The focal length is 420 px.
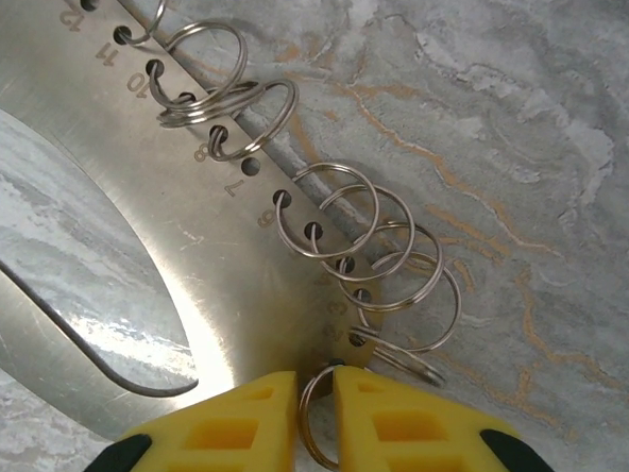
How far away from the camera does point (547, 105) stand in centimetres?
9.3

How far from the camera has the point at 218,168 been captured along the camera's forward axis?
9.5 cm

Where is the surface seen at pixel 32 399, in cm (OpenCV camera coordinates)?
(-7.0, 4.0, 10.1)

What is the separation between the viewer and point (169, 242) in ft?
0.318

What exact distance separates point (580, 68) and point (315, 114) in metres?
0.060

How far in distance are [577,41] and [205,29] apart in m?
0.083

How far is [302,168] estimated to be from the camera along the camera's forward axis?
0.311ft

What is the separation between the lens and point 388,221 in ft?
0.316

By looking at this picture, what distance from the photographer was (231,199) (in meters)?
0.096

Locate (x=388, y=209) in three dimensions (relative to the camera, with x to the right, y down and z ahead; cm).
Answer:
(1.7, -0.6, 9.6)

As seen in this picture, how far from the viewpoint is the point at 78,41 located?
0.302ft

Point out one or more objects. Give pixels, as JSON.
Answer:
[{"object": "keyring", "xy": [281, 224]}]

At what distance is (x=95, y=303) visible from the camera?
0.324 feet

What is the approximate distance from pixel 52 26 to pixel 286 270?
77mm

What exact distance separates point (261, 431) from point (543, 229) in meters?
0.076
